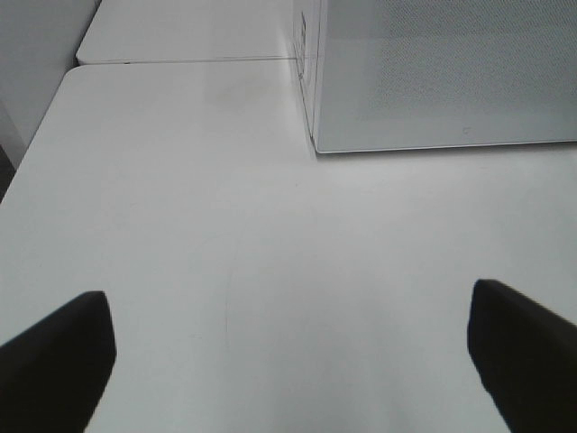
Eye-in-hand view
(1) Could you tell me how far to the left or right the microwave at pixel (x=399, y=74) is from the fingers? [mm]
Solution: right 124
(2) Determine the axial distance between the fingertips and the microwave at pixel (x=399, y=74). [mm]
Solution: 379
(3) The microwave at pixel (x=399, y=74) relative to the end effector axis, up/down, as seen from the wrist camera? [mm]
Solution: up 26
